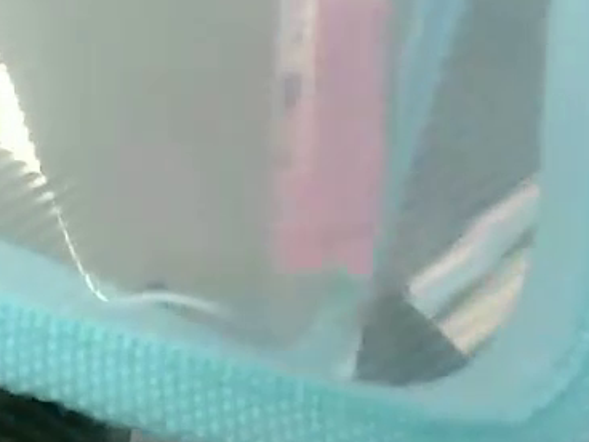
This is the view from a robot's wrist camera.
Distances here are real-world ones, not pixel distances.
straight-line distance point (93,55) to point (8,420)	0.102 meters
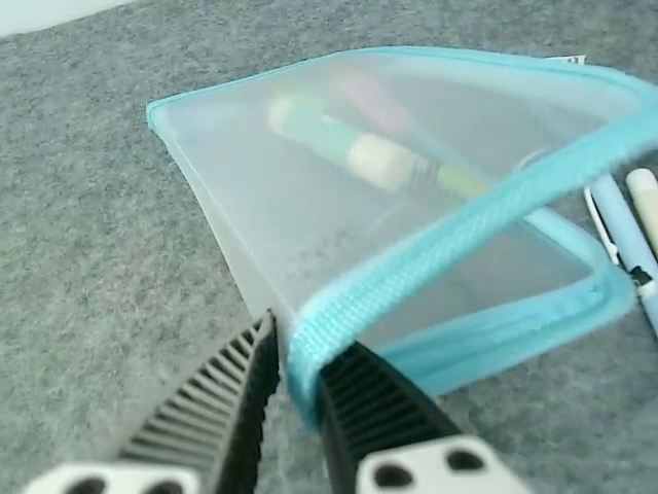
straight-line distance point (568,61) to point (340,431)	0.215 meters
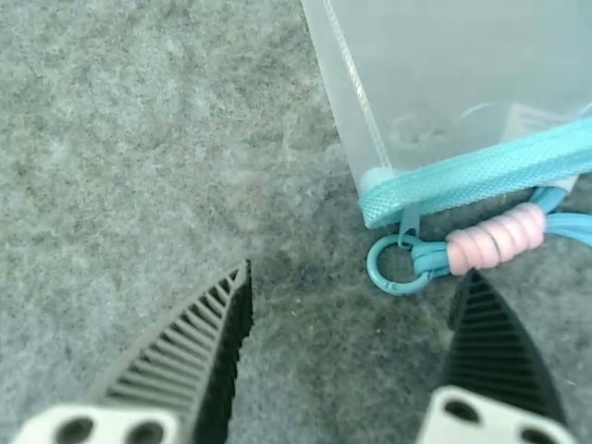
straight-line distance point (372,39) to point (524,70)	0.054 meters
